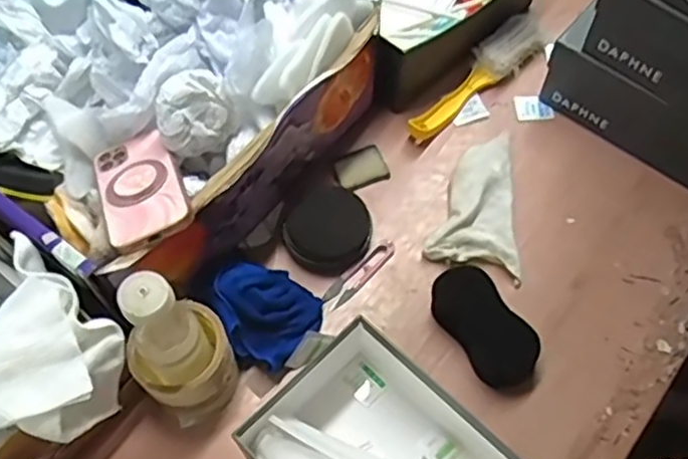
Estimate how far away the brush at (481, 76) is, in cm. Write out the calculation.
Opposite edges: (408, 132), (538, 22)
Actual size across the view ≈ 20.3 cm
Apparent size = √((538 - 408)² + (132 - 22)²) = 170 px
Focal length ≈ 680 px
Distance = focal length × actual size / apparent size = 680 × 20.3 / 170 = 81.2 cm
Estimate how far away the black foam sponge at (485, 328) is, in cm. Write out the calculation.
Opposite edges: (439, 274), (531, 383)
Actual size across the view ≈ 14.3 cm
Apparent size = √((531 - 439)² + (383 - 274)²) = 143 px
Distance = focal length × actual size / apparent size = 680 × 14.3 / 143 = 68.0 cm
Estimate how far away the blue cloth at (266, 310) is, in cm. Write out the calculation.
Opposite edges: (215, 275), (300, 344)
Actual size across the view ≈ 11.0 cm
Apparent size = √((300 - 215)² + (344 - 275)²) = 109 px
Distance = focal length × actual size / apparent size = 680 × 11.0 / 109 = 68.6 cm
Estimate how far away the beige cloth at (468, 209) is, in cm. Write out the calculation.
Opposite edges: (508, 134), (509, 274)
Actual size across the view ≈ 15.4 cm
Apparent size = √((509 - 508)² + (274 - 134)²) = 140 px
Distance = focal length × actual size / apparent size = 680 × 15.4 / 140 = 74.8 cm
